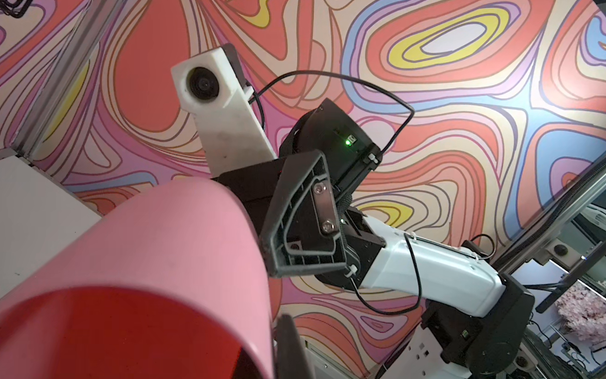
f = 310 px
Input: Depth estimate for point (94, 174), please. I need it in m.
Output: Around 0.657 m.
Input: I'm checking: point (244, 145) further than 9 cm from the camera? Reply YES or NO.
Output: YES.
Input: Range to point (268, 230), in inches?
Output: Around 5.0 in.
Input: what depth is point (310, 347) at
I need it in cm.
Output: Around 86.6 cm.
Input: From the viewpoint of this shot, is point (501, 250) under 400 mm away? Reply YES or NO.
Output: NO.
